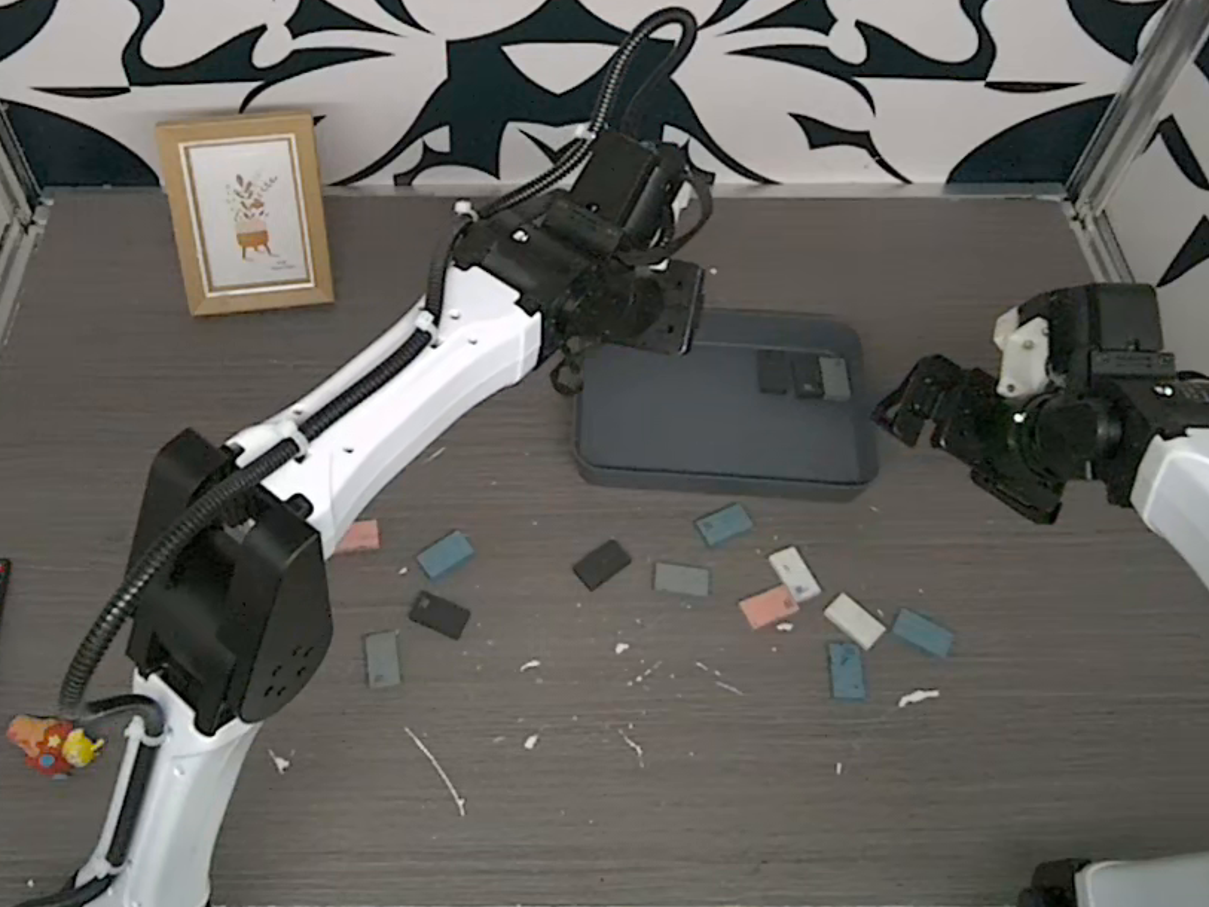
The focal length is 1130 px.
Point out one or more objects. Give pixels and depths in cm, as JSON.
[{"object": "grey eraser", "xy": [909, 626], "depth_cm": 91.8}, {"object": "teal eraser", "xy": [719, 524], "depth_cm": 97.6}, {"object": "blue eraser", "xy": [849, 671], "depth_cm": 89.4}, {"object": "small red yellow toy", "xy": [52, 747], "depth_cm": 82.6}, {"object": "pink eraser", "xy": [774, 607], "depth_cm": 92.2}, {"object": "wooden picture frame", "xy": [250, 216], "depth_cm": 108.0}]
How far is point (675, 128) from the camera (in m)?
1.22
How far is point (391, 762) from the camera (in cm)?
85.9
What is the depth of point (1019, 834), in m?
0.83
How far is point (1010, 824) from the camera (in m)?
0.83
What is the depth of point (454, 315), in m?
0.60
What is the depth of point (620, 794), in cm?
84.3
